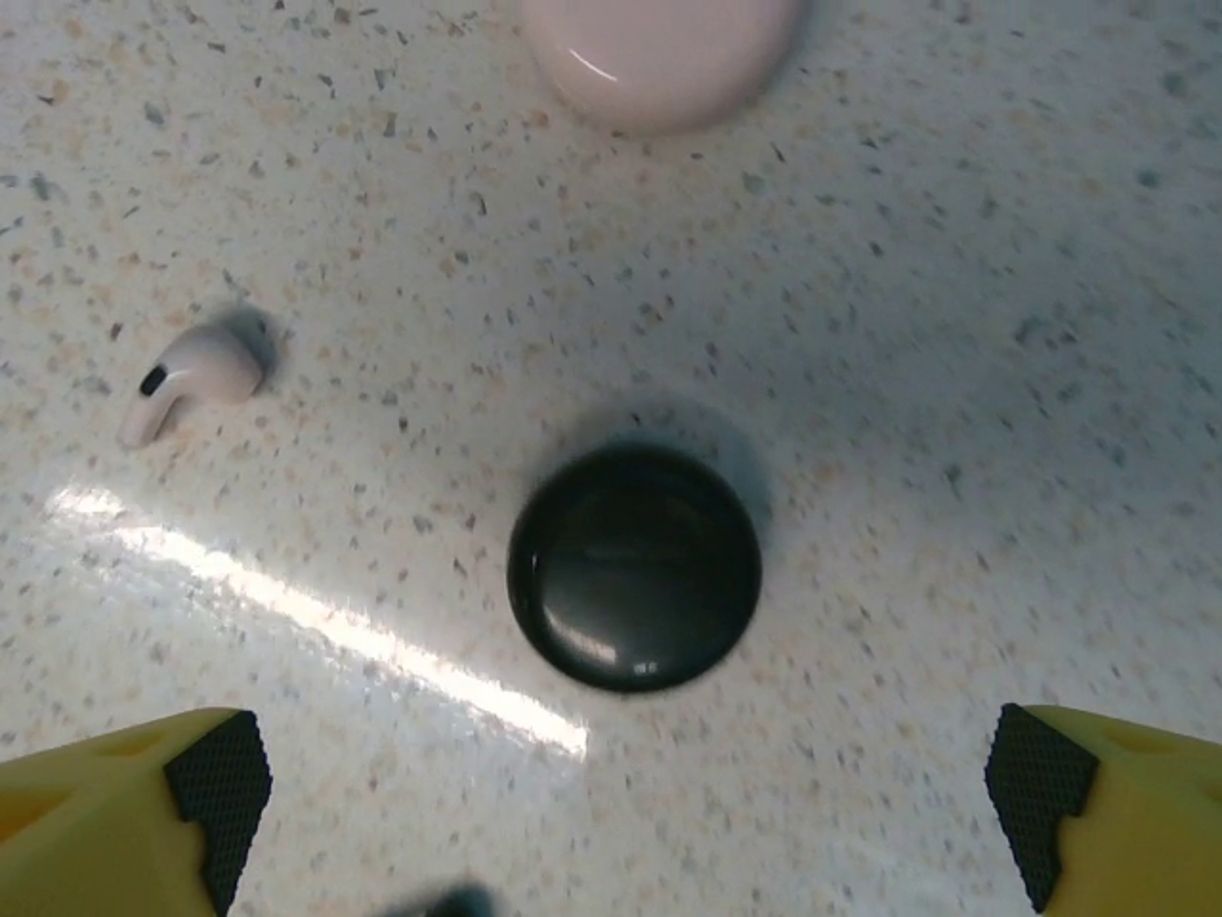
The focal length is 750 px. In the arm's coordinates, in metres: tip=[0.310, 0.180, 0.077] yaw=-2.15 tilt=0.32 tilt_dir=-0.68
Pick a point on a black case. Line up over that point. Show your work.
Black case: at (632, 568)
Spot straight below the gripper: (615, 619)
Gap right in the image ≈ 0.003 m
Gap up in the image ≈ 0.010 m
Image right, in the arm's axes = (cos(yaw), sin(yaw)) = (cos(-2.15), sin(-2.15)) = (-0.547, -0.837)
Image up, in the arm's axes = (-sin(yaw), cos(yaw)) = (0.837, -0.547)
Move = gap right × image right + gap up × image up = 0.003 × (-0.547, -0.837) + 0.010 × (0.837, -0.547) = (0.007, -0.008) m
Goal = tip + move = (0.310, 0.180) + (0.007, -0.008) = (0.317, 0.172) m
Distance to move = √(0.007² + (-0.008)²) = 0.011 m
Lined up to begin with (within 0.02 m)? 0.011 < 0.02, so yes
